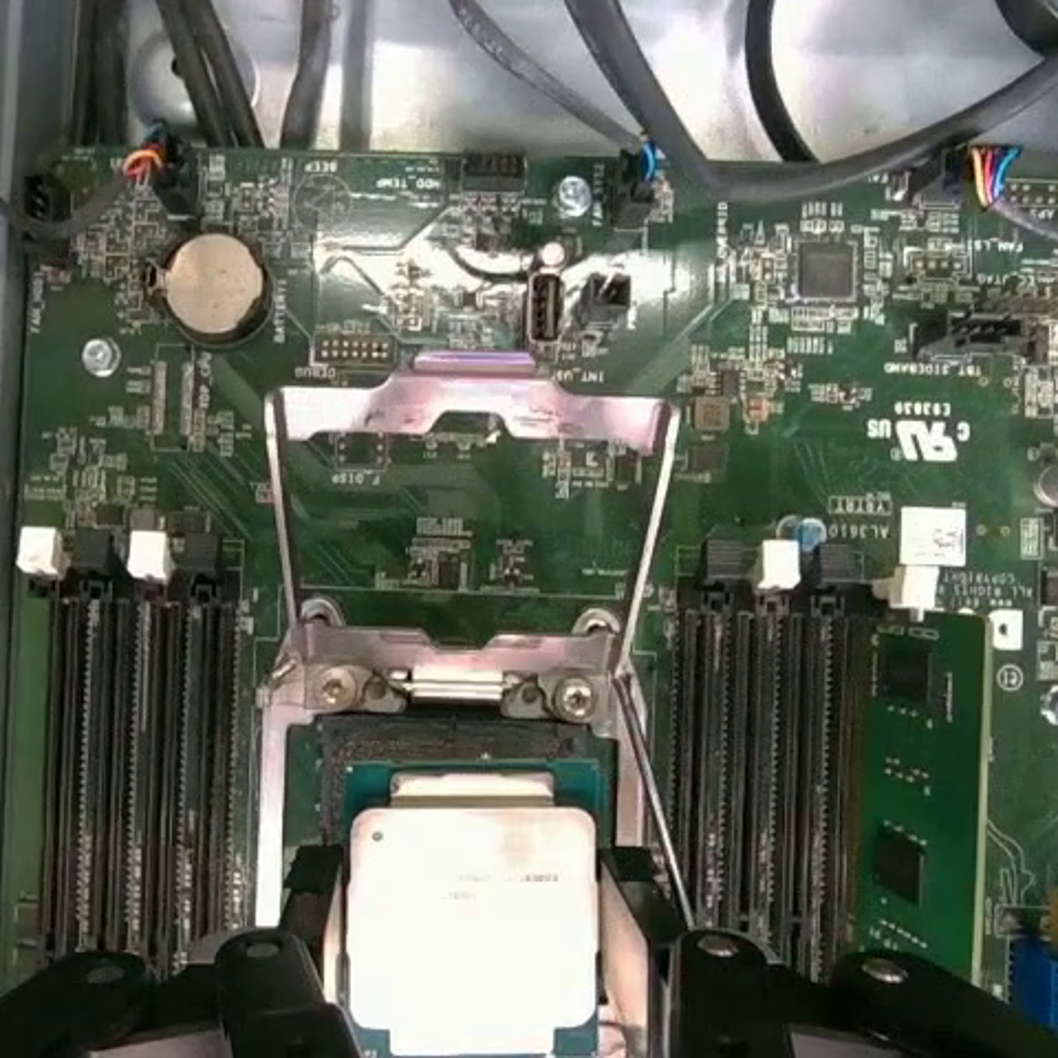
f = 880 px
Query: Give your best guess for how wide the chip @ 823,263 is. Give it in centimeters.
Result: 1.1 cm.
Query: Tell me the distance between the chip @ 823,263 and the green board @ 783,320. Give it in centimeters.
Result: 1.4 cm.
